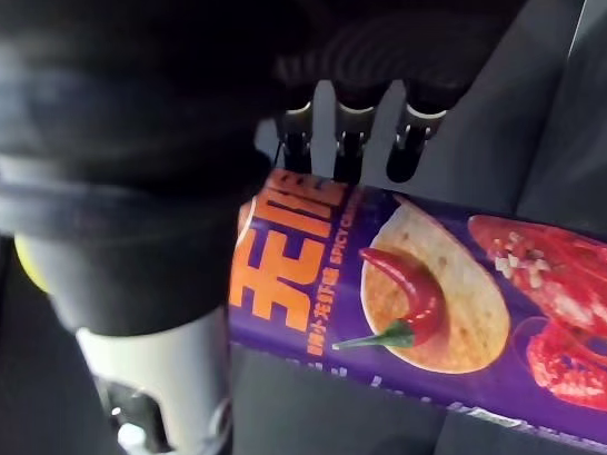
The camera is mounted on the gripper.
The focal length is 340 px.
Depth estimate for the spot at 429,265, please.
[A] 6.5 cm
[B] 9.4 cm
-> B
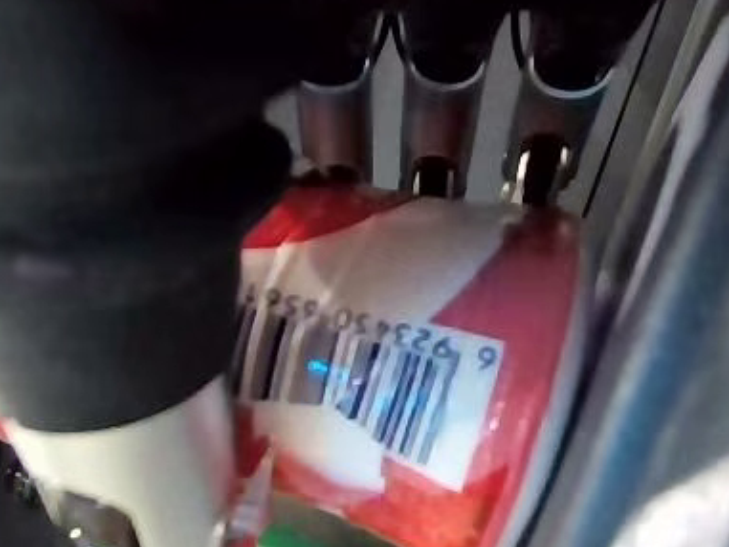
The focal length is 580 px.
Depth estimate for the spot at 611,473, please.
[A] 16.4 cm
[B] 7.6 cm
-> B
